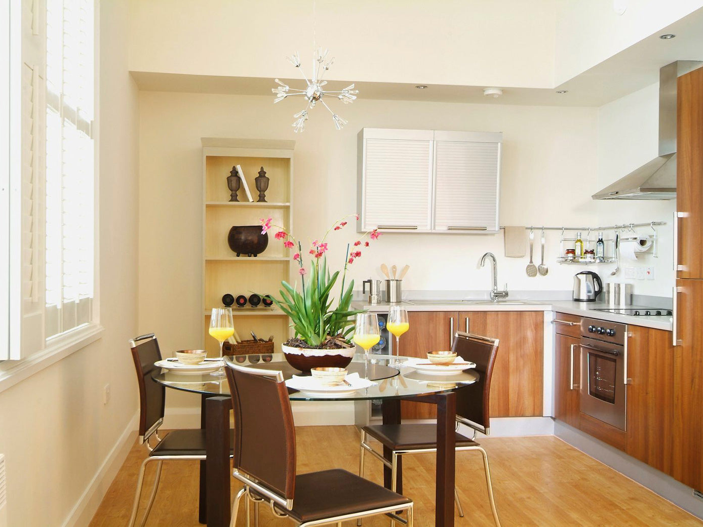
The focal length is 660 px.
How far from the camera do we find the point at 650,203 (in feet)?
15.3

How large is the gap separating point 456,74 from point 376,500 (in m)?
3.45

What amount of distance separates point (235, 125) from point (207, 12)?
852 mm

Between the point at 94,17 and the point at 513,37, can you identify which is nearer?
the point at 94,17

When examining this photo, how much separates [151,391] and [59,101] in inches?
48.8

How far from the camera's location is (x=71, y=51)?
2.90 meters

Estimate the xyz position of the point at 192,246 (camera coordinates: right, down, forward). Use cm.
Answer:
(-121, -13, 505)

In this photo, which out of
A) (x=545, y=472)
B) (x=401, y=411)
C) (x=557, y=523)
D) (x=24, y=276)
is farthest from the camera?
(x=401, y=411)

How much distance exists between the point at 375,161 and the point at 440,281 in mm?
1121

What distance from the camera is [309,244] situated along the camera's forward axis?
507cm

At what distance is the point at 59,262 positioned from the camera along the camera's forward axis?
2.72m

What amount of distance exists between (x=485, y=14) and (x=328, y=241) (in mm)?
2036

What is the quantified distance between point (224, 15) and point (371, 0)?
1.04 m

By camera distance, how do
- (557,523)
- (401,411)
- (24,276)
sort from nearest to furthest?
(24,276) → (557,523) → (401,411)

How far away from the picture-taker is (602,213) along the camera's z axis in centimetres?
533

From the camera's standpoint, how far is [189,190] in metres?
5.04

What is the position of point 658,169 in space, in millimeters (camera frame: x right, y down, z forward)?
(1923, -591, 4144)

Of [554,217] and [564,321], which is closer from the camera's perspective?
[564,321]

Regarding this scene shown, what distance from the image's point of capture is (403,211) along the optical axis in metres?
4.96

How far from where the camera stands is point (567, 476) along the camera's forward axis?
389 cm

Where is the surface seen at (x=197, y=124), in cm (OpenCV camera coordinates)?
(-117, -105, 505)

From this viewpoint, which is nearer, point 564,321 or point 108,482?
point 108,482

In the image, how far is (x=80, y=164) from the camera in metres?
3.10
